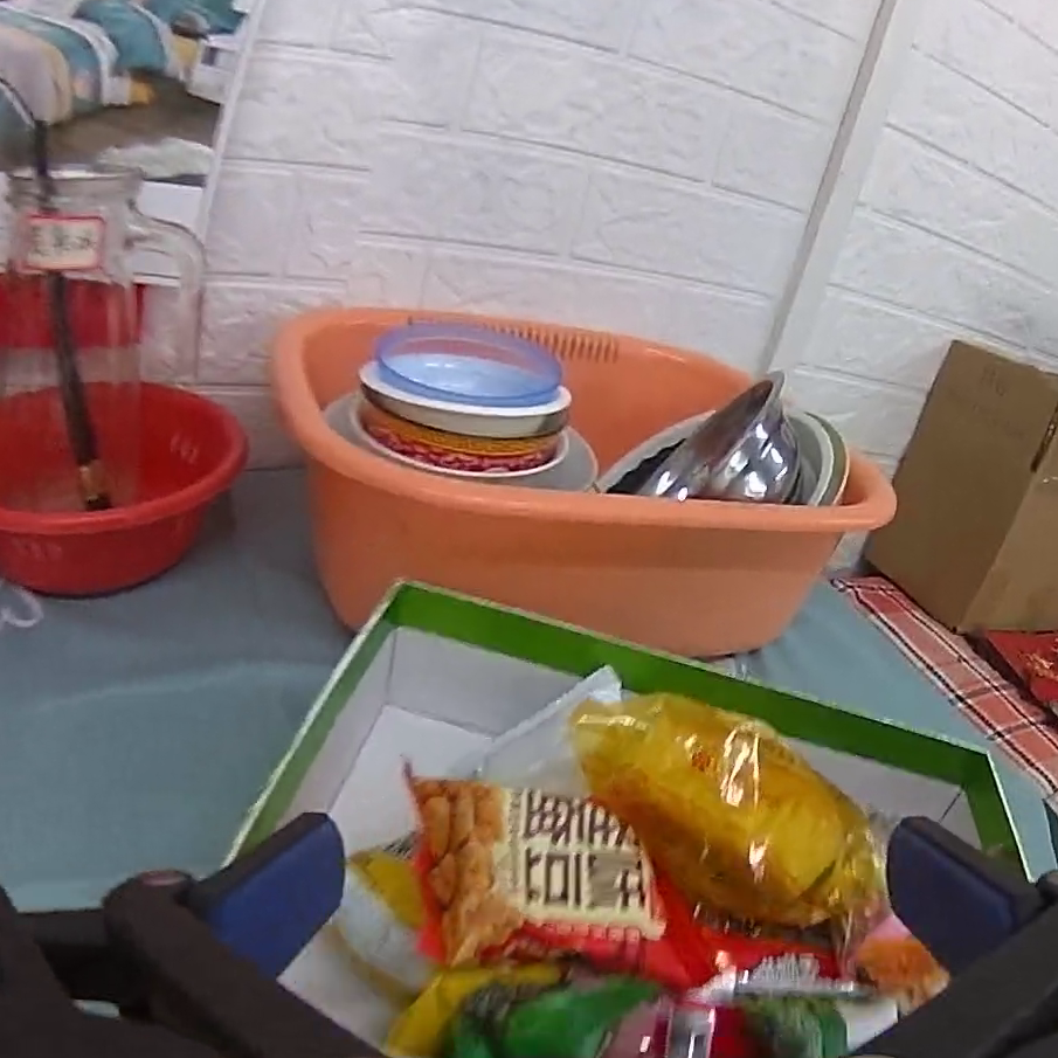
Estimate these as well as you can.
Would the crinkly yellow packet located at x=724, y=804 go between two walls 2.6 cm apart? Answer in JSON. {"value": false}
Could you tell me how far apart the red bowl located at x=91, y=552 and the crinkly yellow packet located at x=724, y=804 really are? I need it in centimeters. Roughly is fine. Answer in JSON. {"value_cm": 32}
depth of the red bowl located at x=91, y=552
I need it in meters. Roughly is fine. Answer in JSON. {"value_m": 0.36}
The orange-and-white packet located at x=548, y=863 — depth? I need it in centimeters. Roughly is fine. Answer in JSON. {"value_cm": 25}
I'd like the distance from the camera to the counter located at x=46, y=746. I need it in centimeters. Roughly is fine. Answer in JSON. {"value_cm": 30}
